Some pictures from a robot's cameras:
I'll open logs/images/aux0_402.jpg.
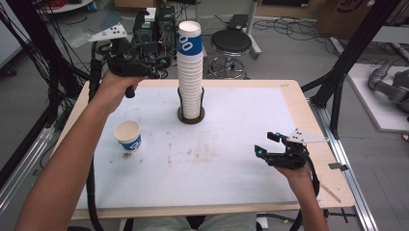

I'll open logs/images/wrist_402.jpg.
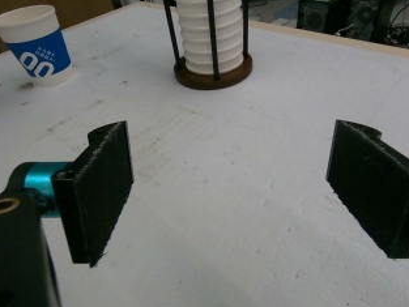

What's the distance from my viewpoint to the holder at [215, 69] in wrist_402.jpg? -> 34.1 centimeters
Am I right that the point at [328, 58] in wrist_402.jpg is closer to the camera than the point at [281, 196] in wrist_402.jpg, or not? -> No
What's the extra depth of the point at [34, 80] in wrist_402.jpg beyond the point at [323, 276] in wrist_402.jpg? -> 23.7 centimeters
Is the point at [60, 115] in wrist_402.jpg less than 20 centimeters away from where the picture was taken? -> No
